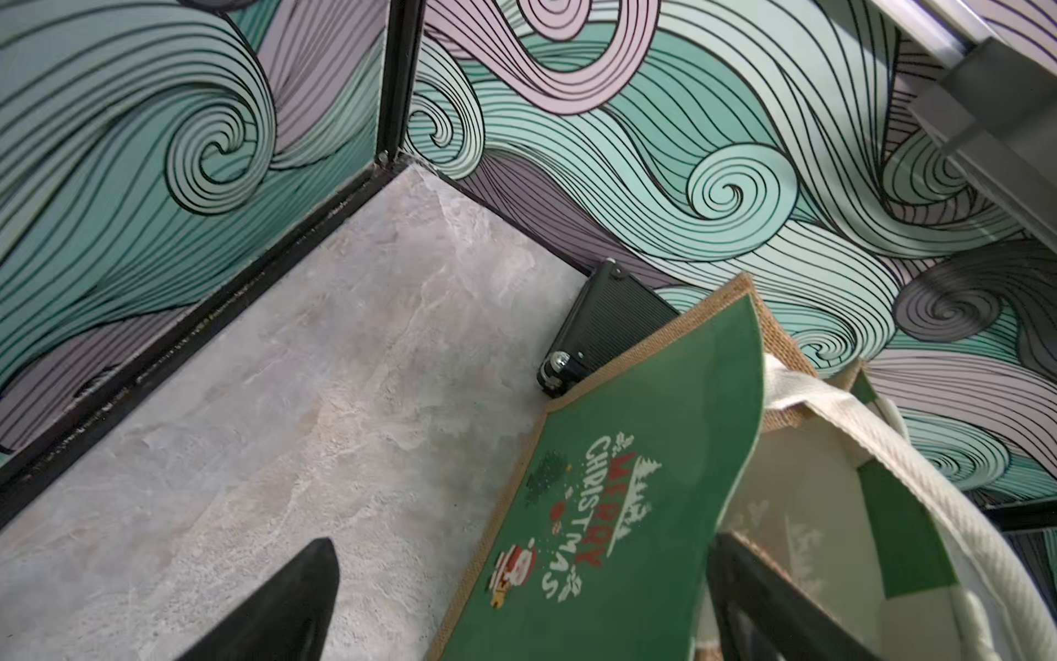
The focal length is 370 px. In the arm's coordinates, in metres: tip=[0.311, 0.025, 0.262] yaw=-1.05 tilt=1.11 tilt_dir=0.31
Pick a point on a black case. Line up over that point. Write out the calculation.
Black case: pixel (618, 313)
Spot straight below the gripper: (390, 588)
Error right in the picture ≈ 0.214 m
Error up in the picture ≈ 0.273 m
Picture right, in the arm's axes = (cos(yaw), sin(yaw)) = (cos(-1.05), sin(-1.05)) = (0.498, -0.867)
Picture up, in the arm's axes = (-sin(yaw), cos(yaw)) = (0.867, 0.498)
Move = error right × picture right + error up × picture up = 0.214 × (0.498, -0.867) + 0.273 × (0.867, 0.498) = (0.343, -0.050) m
New position = tip + move = (0.311, 0.025) + (0.343, -0.050) = (0.654, -0.025) m
Length of the move = √(0.343² + (-0.050)²) = 0.347 m
Lined up already (within 0.02 m)? 0.347 ≥ 0.02, so no
